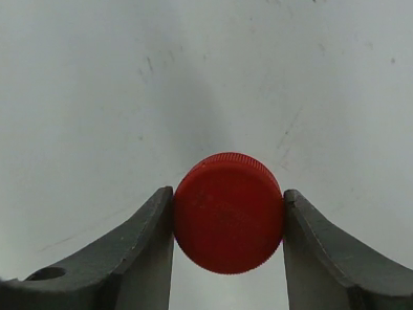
Any idea how far the spot at (112, 233) is from the red cap at (228, 214)?
A: 0.048m
B: 0.030m
Answer:
A: 0.048m
Any idea how far the spot at (378, 200) is from the spot at (296, 234)?
A: 0.143m
B: 0.075m
Answer:
A: 0.143m
Any idea how far the spot at (138, 201) is from the spot at (96, 85)?
A: 0.131m
B: 0.076m
C: 0.044m
D: 0.026m
Answer:
B: 0.076m
Any idea how far the spot at (191, 292) is from the spot at (382, 105)?
A: 0.161m
B: 0.328m
C: 0.229m
Answer:
A: 0.161m
what is distance of the red cap at (228, 214) to the camera
A: 0.288m
B: 0.140m
Answer:
B: 0.140m
Depth to the spot at (191, 292), please.
A: 0.054m
B: 0.250m
C: 0.116m
Answer:
B: 0.250m
Give the depth of the spot at (296, 234) relative to the camera.
A: 0.115m
B: 0.235m
Answer:
A: 0.115m
Tell me the distance between the camera and the spot at (96, 85).
A: 0.542m
B: 0.257m
C: 0.121m
D: 1.147m
Answer:
B: 0.257m
